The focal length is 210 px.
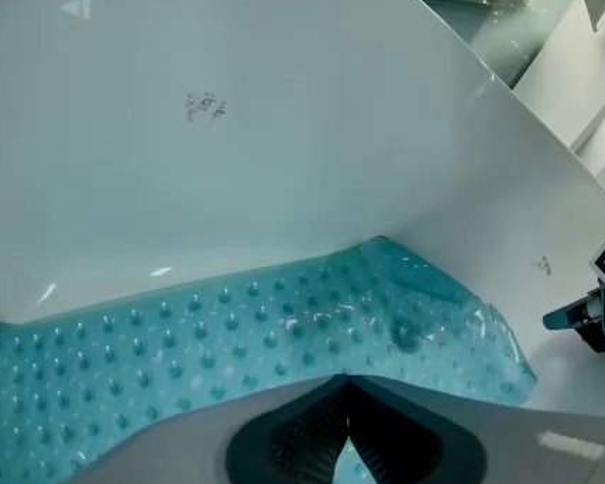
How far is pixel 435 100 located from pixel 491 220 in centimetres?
26.0

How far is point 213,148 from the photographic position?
225 millimetres

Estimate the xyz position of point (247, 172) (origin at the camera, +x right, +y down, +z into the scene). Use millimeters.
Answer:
(-66, -82, 254)

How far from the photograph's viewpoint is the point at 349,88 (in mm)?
215

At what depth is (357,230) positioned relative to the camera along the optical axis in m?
0.355

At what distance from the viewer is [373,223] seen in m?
0.355

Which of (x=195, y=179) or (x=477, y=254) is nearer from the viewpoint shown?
(x=195, y=179)

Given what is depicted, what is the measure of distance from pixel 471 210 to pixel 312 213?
0.308 meters

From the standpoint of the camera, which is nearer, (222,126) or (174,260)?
(222,126)

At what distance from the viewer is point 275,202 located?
290 millimetres

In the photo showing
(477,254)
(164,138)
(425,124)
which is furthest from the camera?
(477,254)

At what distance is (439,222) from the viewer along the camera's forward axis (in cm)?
35.6

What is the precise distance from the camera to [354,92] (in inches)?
8.61

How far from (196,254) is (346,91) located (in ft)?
0.910

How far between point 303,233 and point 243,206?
99 mm

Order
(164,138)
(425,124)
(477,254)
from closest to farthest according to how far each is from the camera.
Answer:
(164,138)
(425,124)
(477,254)

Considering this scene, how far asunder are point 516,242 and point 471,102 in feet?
0.920

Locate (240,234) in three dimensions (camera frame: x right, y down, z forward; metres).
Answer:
(-0.087, -0.011, 0.302)

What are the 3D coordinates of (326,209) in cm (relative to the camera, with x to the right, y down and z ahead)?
(3.5, -4.9, 31.7)

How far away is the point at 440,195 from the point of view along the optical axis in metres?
0.336

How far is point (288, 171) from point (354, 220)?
13.8 centimetres

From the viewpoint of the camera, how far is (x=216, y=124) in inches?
8.28
